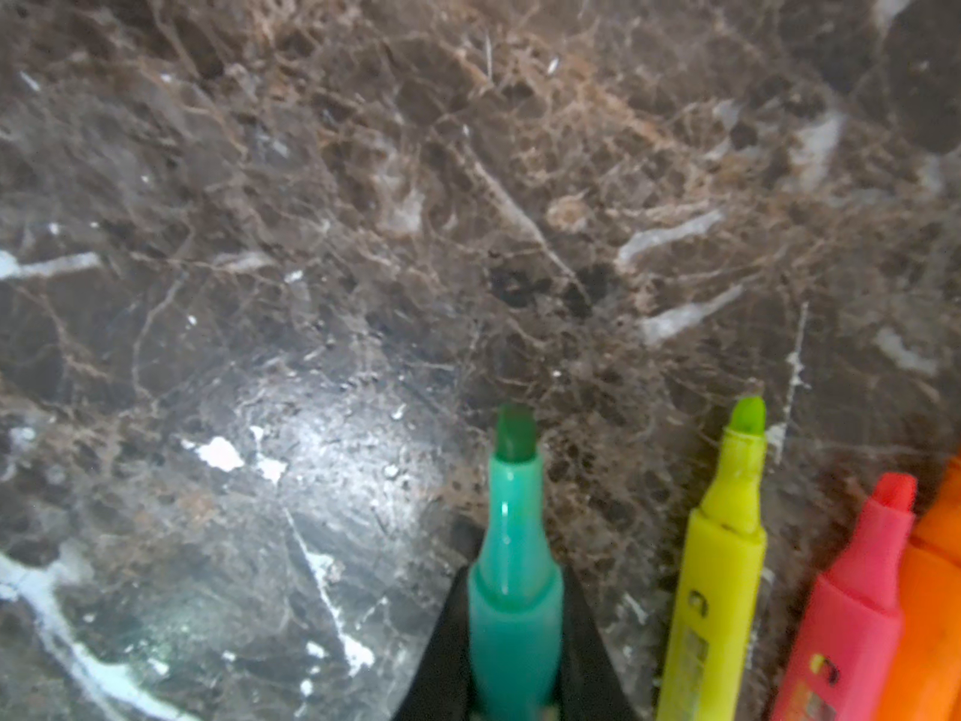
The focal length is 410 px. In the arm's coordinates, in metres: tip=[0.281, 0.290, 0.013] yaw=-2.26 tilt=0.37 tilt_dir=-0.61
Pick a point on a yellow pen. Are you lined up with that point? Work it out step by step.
Yellow pen: pixel (727, 542)
Where the gripper would land: (516, 589)
Gap right in the picture ≈ 0.044 m
Gap up in the picture ≈ 0.017 m
Picture right, in the arm's axes = (cos(yaw), sin(yaw)) = (cos(-2.26), sin(-2.26)) = (-0.636, -0.772)
Picture up, in the arm's axes = (-sin(yaw), cos(yaw)) = (0.772, -0.636)
Move = gap right · picture right + gap up · picture up = 0.044 · (-0.636, -0.772) + 0.017 · (0.772, -0.636) = (-0.015, -0.045) m
New position = tip + move = (0.281, 0.290) + (-0.015, -0.045) = (0.266, 0.245) m
Length of the move = √((-0.015)² + (-0.045)²) = 0.047 m
Lined up (within 0.02 m)? 0.047 ≥ 0.02, so no
